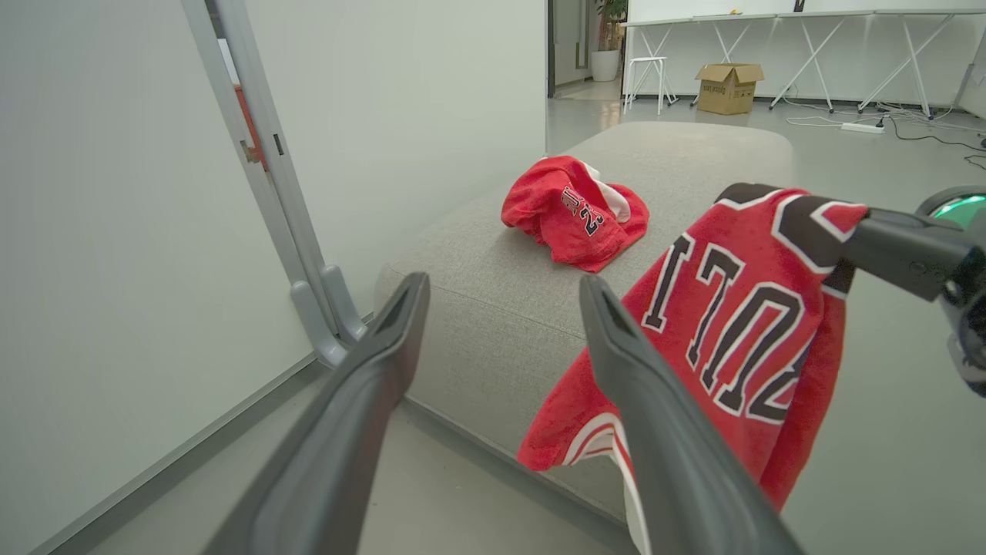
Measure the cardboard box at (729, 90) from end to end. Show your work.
True span ≈ 32.4 cm
Opposite edges: (729, 64), (729, 114)
Span in pixels = 114 - 64 = 50 px
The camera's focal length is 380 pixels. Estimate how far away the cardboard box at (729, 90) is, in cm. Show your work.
Depth = focal length · true span / span in pixels = 380 · 32.4 / 50 = 246.2 cm
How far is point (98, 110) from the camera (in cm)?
43.7
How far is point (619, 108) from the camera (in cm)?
316.5
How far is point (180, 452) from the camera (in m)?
0.599
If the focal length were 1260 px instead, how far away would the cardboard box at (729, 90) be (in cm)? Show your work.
Depth = focal length · true span / span in pixels = 1260 · 32.4 / 50 = 816.5 cm
